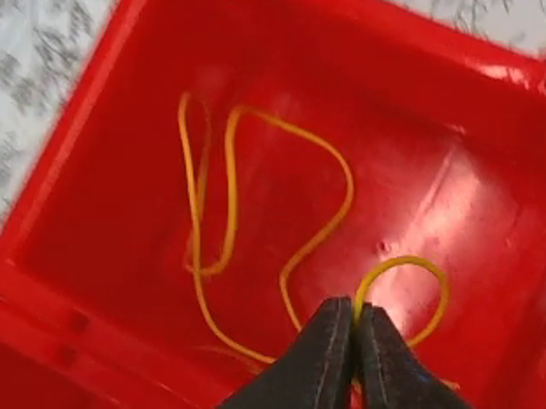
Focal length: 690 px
how far away is the surface at (25, 50) from the camera in this shot
No need to be exact.
Answer: 304 mm
What distance separates the surface at (169, 178) from the camera? No need to be exact.
Answer: 248 mm
is the surface at (422, 394) more distant from the lens than the surface at (0, 71)
Answer: nope
I want to know how far the surface at (169, 178) is from the surface at (25, 50). No need to be exact.
Answer: 103 mm
